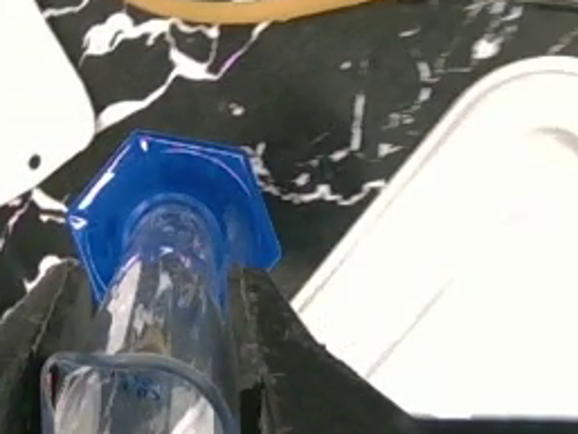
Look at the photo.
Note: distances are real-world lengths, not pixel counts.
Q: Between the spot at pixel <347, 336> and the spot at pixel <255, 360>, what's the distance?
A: I get 19.8 centimeters.
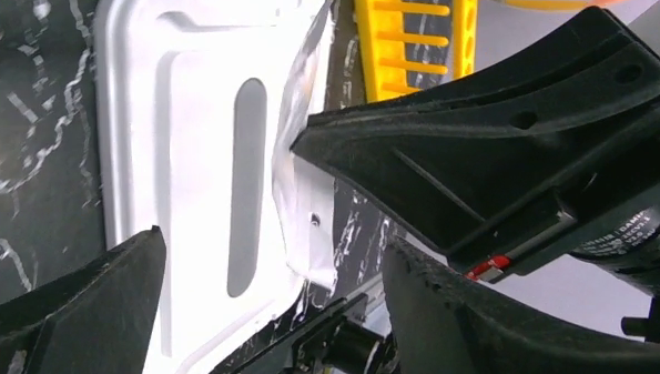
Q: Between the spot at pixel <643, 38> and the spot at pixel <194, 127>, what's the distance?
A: I get 22.1 centimeters.
